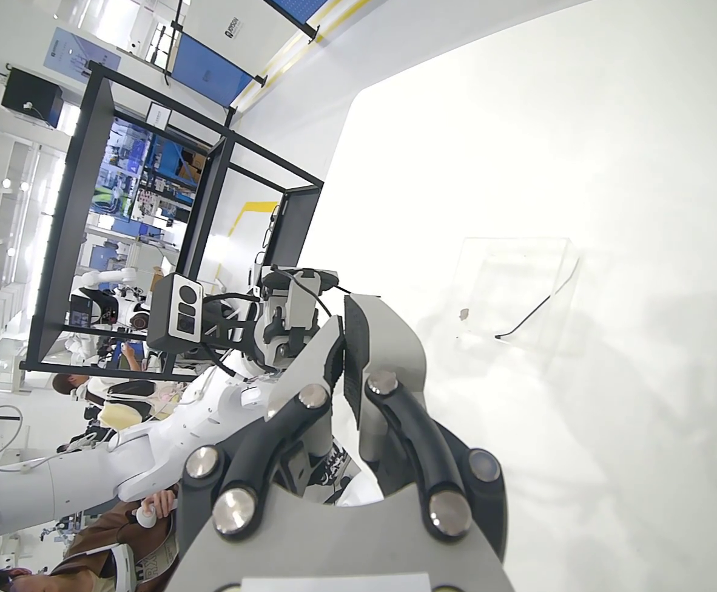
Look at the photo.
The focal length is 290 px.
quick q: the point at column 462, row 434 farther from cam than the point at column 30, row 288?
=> no
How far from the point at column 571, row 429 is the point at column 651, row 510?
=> 6.8cm
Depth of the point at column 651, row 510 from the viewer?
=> 17.8cm
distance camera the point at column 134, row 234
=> 412.5cm
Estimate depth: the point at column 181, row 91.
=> 471.2cm
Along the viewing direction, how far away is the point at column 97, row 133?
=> 78.4cm
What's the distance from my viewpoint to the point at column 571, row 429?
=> 22.6cm
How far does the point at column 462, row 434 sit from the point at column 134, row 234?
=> 522.9cm
